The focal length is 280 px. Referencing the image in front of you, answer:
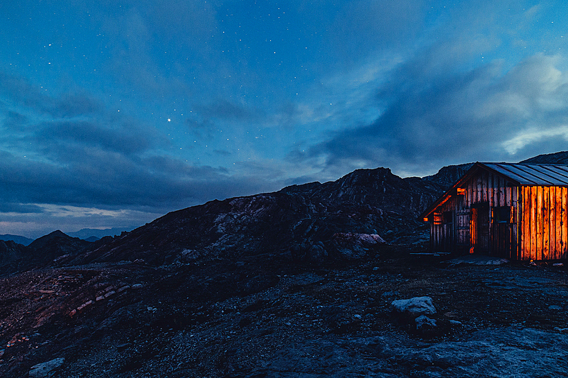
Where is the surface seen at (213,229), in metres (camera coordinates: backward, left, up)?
(-34.57, 8.90, -5.19)

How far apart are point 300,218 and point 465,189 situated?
73.6ft

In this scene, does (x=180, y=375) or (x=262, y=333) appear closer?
(x=180, y=375)

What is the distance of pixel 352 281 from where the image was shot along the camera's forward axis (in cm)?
1438

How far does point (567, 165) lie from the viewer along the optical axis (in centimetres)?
1850

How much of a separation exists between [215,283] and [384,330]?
11.4 m

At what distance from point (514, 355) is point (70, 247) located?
60388mm

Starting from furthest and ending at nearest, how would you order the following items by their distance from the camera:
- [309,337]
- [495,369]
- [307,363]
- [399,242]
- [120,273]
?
[399,242]
[120,273]
[309,337]
[307,363]
[495,369]

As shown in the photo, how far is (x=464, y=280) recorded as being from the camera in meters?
12.0

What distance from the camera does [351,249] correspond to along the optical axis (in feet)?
72.7

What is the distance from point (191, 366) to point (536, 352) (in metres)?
8.36

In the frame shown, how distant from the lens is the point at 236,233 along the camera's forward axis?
1345 inches

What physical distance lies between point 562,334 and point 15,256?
233ft

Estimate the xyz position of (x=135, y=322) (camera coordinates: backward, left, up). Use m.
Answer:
(-12.24, 6.65, -6.04)

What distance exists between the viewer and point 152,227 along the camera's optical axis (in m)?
36.1

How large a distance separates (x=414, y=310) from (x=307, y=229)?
25.1 metres

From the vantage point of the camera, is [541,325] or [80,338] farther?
[80,338]

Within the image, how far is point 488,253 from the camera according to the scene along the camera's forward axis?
631 inches

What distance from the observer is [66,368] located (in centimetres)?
930

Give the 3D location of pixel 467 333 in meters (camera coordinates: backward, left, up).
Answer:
(-6.85, -4.58, -3.64)

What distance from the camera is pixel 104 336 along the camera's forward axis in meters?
11.3

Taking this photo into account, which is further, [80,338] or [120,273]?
[120,273]

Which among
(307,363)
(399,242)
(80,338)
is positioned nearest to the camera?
(307,363)
